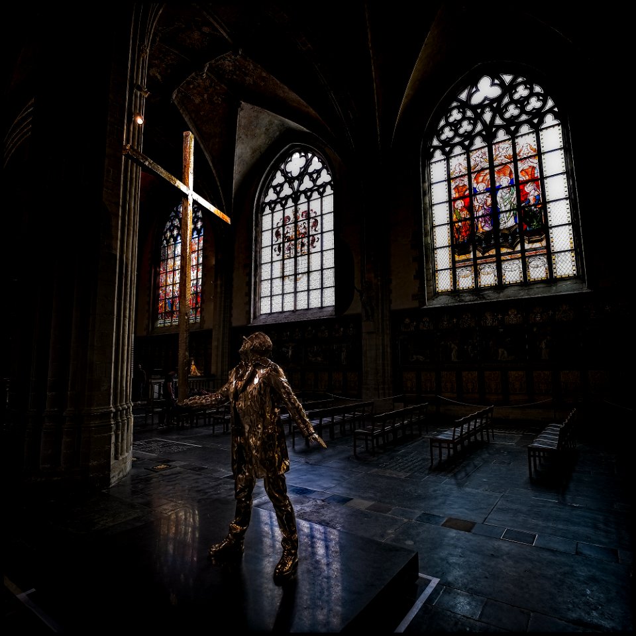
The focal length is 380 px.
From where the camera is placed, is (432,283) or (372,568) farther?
(432,283)

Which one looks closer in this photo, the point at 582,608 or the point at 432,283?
the point at 582,608

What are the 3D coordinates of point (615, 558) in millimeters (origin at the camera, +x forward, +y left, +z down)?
(3201, -2540, 2054)

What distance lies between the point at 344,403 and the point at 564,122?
10.8m

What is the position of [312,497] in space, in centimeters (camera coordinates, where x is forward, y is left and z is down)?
(483, 7, 231)

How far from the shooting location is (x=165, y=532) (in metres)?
3.18

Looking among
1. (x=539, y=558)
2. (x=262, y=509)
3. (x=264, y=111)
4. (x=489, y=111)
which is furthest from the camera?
(x=264, y=111)

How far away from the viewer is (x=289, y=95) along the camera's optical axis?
14148 mm

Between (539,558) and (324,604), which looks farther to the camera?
(539,558)

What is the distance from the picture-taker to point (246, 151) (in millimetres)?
16875

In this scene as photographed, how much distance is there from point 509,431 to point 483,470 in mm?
4049

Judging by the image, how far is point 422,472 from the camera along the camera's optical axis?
5895 mm

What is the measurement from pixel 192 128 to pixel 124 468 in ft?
47.6

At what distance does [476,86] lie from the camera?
1266 cm

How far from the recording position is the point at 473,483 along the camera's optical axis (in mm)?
5242

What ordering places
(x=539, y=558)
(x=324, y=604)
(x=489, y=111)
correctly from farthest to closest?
(x=489, y=111), (x=539, y=558), (x=324, y=604)

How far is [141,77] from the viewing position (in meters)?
6.54

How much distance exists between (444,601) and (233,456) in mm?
1803

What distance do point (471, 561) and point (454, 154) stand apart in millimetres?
12818

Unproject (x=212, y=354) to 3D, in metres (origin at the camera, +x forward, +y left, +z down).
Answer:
(16.78, 4.70, 1.61)

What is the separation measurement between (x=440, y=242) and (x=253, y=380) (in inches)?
447

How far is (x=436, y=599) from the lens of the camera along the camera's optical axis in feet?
8.72

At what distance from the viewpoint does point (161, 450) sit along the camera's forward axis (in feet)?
24.7
